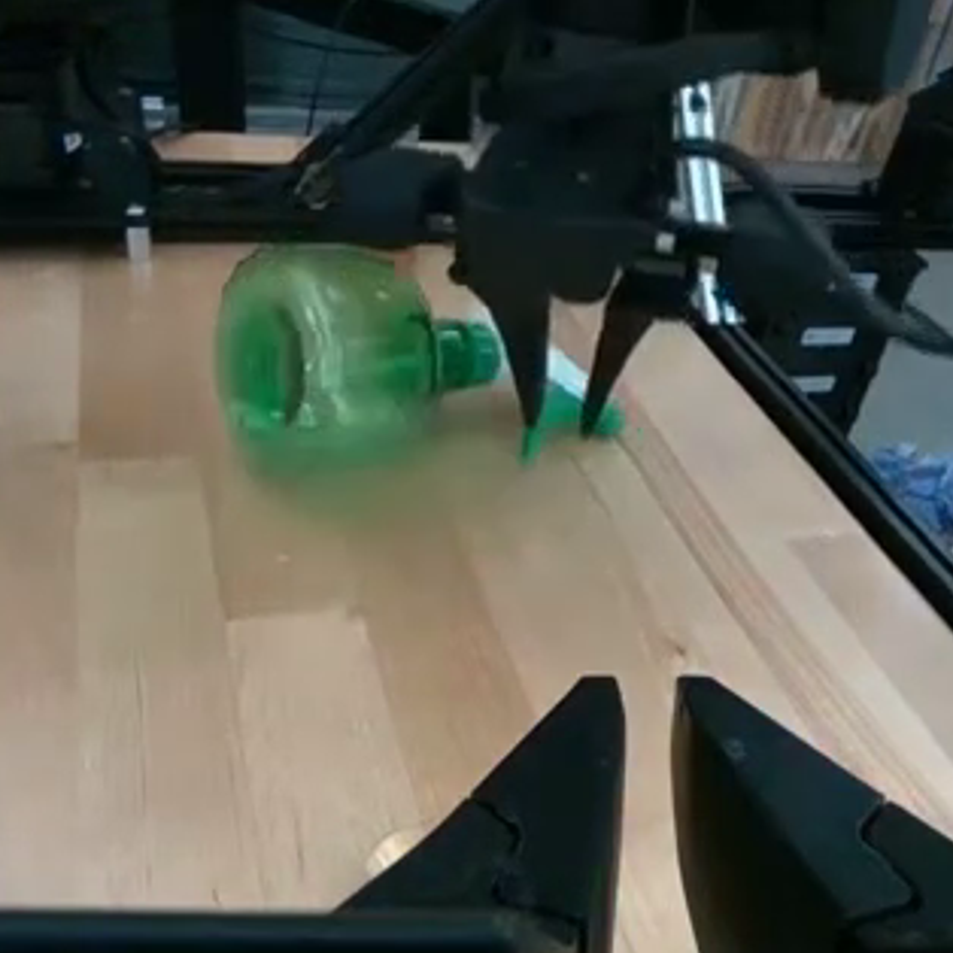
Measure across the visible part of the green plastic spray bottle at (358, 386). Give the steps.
Physical size ~ 9.1 cm
Opposite edges: (358, 247), (358, 462)
Size in the image = 462 - 247 = 215 px
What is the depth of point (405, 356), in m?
0.395
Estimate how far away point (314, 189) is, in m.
0.580
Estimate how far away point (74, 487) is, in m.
0.387
